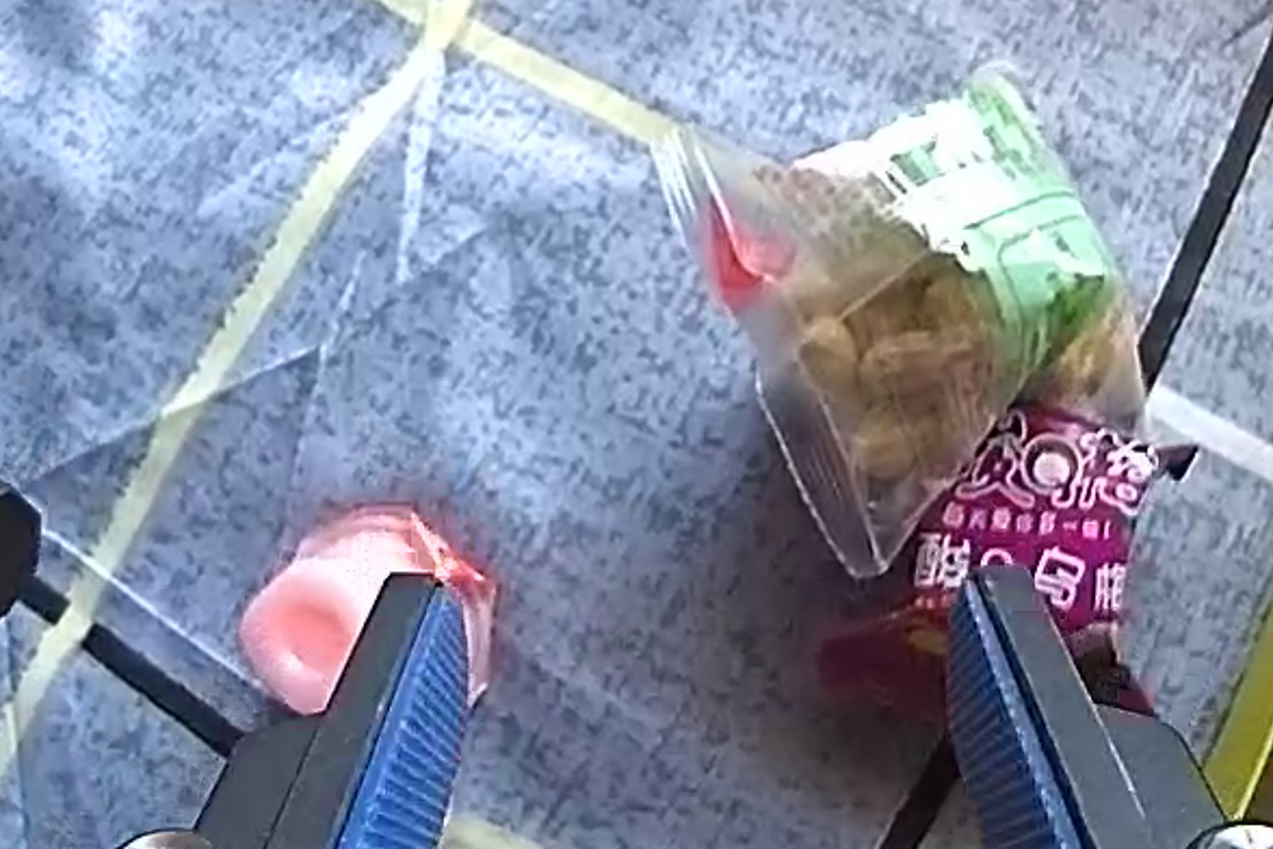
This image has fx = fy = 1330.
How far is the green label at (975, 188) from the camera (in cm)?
22.4
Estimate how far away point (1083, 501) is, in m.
0.23
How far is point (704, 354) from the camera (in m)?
0.27
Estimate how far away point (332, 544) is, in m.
0.26
